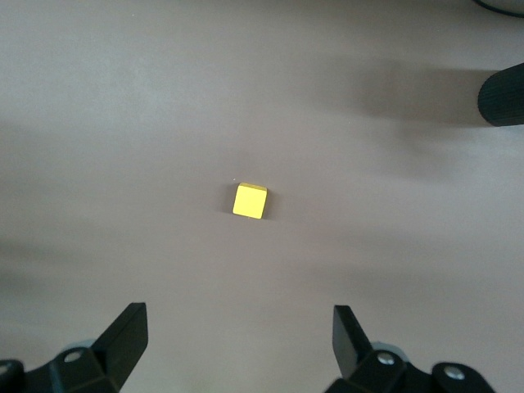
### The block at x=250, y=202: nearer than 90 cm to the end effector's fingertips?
yes

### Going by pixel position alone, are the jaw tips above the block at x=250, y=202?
no

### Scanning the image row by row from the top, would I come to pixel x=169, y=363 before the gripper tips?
no

